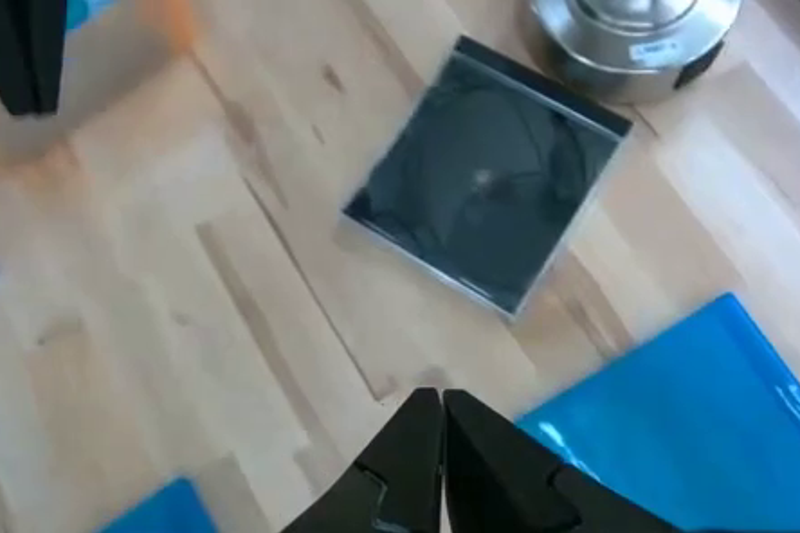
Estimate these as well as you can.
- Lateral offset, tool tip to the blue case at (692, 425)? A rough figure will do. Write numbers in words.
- right fifteen centimetres
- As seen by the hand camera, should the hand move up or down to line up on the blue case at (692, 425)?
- down
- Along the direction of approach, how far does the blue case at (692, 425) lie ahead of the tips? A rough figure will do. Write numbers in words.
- eighteen centimetres
